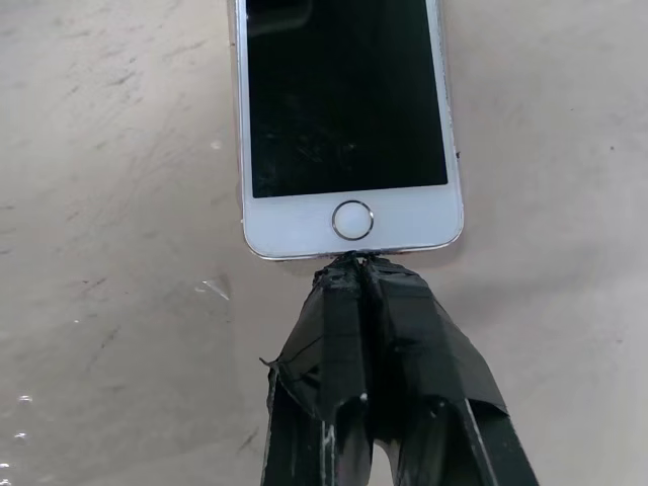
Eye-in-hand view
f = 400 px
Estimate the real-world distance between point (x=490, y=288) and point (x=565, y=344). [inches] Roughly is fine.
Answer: 1 inch.
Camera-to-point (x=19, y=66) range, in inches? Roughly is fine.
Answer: 5 inches.
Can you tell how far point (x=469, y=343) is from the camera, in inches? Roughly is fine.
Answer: 3 inches.
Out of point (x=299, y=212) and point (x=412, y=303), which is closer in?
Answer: Point (x=412, y=303).
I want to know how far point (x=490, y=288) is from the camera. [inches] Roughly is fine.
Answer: 4 inches.
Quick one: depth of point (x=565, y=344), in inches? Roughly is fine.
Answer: 4 inches.
